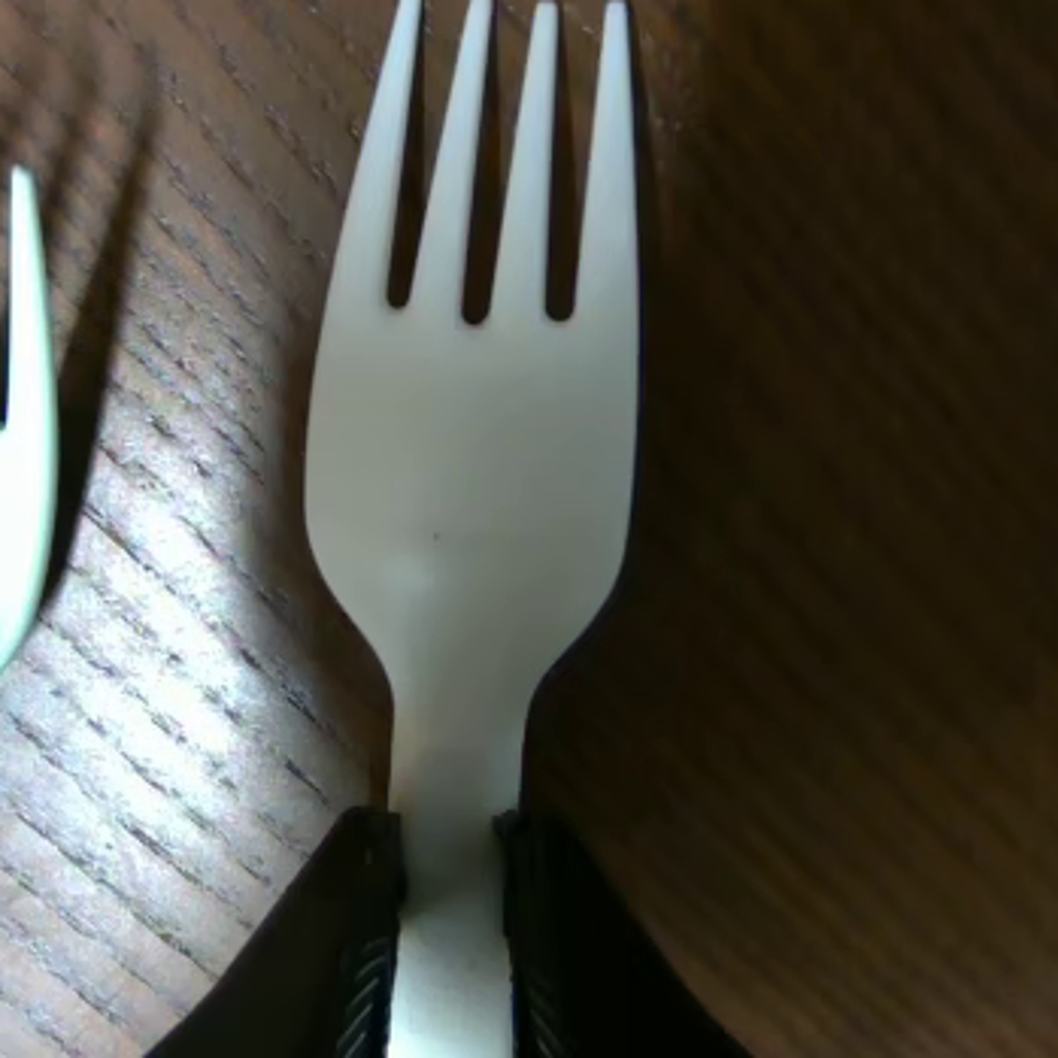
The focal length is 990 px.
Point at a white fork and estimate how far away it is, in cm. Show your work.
Pixel: (471, 447)
Endpoints: (306, 516), (624, 535)
Span in the image = √((624 - 306)² + (535 - 516)²) = 319 px
True span ≈ 2.7 cm
Depth = focal length · true span / span in the image = 990 · 2.7 / 319 = 8.4 cm
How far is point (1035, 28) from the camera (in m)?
0.074
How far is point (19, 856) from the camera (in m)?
0.103
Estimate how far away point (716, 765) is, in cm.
9.6
